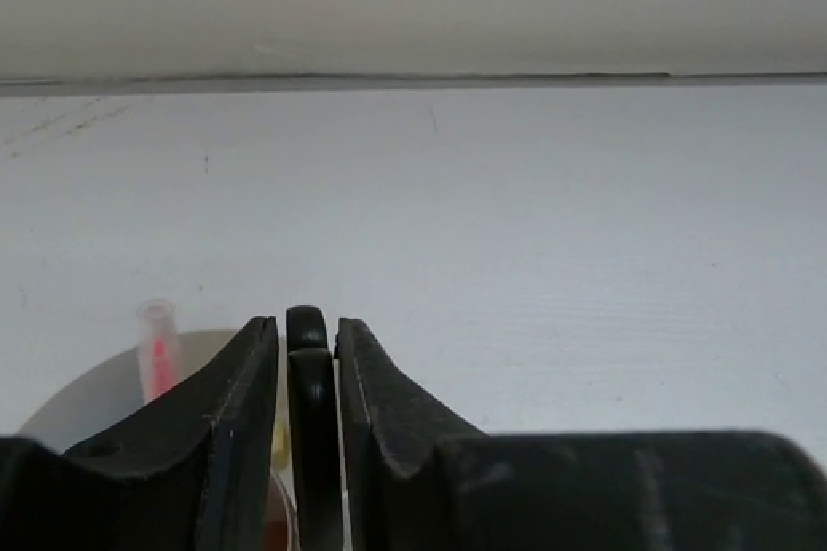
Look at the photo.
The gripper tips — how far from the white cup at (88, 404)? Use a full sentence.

From the fingertips, the distance to the white cup at (88, 404) comes to 11.0 cm.

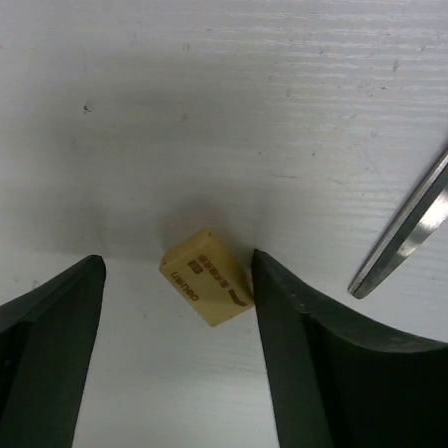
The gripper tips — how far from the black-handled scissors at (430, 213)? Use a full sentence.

From the fingertips, the distance to the black-handled scissors at (430, 213) comes to 9.0 cm.

